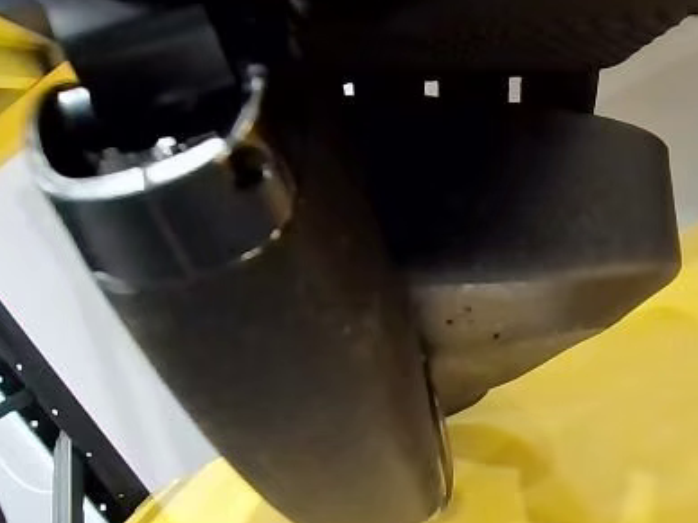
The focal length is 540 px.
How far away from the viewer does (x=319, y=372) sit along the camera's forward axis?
75 mm

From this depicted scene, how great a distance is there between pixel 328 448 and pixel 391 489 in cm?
1.7

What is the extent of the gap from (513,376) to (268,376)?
0.05 metres

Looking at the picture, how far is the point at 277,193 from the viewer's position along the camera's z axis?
0.210 ft

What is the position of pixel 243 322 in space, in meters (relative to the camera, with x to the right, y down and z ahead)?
(-0.013, 0.008, 0.070)

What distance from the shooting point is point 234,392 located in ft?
0.25

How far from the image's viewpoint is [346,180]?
0.237ft

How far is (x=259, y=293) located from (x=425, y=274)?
2.6cm

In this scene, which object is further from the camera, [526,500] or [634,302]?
[526,500]

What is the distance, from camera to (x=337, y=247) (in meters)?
0.07

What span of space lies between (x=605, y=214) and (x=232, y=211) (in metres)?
0.06

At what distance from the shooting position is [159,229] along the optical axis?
63 millimetres

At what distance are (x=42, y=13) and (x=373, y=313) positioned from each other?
0.160 ft

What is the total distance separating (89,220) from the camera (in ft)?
0.21

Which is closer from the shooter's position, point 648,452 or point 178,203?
point 178,203

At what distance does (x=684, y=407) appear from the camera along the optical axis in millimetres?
161

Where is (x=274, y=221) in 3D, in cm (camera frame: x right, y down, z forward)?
(-0.8, -0.5, 6.4)

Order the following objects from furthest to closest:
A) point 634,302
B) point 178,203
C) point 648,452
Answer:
point 648,452 > point 634,302 > point 178,203

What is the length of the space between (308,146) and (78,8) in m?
0.03

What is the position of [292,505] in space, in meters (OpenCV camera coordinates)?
(-0.010, 0.042, 0.095)

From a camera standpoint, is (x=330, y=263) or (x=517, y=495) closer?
(x=330, y=263)

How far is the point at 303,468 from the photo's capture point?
3.37 inches

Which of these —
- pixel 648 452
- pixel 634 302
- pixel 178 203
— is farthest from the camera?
pixel 648 452
